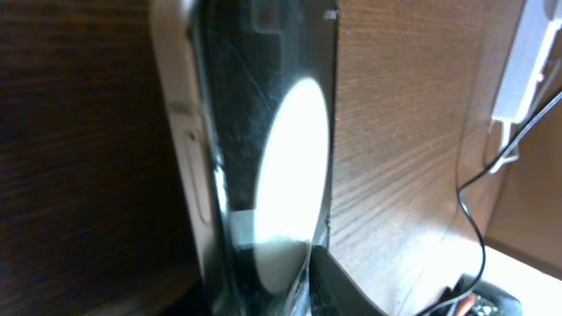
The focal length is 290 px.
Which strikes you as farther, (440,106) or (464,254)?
(464,254)

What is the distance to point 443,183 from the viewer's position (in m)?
0.26

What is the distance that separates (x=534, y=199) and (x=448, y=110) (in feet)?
2.11

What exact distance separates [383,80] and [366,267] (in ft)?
0.40

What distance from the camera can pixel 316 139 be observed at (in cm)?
8.6

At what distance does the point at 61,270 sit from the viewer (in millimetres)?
62

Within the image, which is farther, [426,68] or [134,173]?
[426,68]

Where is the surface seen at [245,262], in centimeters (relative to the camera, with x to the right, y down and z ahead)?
(-0.9, 2.5, 6.9)

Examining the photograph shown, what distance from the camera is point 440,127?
213mm

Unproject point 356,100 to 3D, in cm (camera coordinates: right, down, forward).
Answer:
(3.3, -2.6, 12.5)

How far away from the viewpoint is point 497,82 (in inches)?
11.87

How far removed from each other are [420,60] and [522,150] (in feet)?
2.25

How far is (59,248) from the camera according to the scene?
0.06 metres

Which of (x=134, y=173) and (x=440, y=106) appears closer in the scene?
(x=134, y=173)

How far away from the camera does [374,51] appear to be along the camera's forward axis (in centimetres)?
12.4

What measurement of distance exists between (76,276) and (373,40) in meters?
0.13

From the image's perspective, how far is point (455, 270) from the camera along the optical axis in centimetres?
48.2
